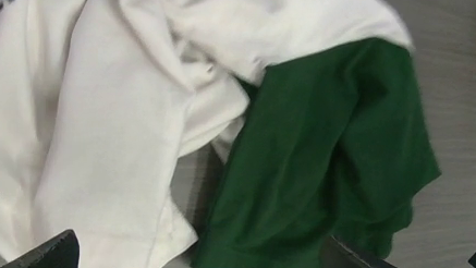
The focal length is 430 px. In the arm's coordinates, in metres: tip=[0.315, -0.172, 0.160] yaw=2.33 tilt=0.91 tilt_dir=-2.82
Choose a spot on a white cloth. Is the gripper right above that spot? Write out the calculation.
White cloth: pixel (48, 111)
Where the gripper would land: (111, 208)
Offset right in the image ≈ -0.030 m
Offset up in the image ≈ 0.055 m
Image right, in the arm's axes = (cos(yaw), sin(yaw)) = (cos(2.33), sin(2.33)) = (-0.688, 0.725)
Image up, in the arm's axes = (-sin(yaw), cos(yaw)) = (-0.725, -0.688)
Move = offset right × image right + offset up × image up = -0.030 × (-0.688, 0.725) + 0.055 × (-0.725, -0.688) = (-0.019, -0.060) m
Target = tip + move = (0.315, -0.172) + (-0.019, -0.060) = (0.296, -0.232) m
Length of the move = √((-0.019)² + (-0.060)²) = 0.063 m
Lined up (within 0.02 m)? 0.063 ≥ 0.02, so no
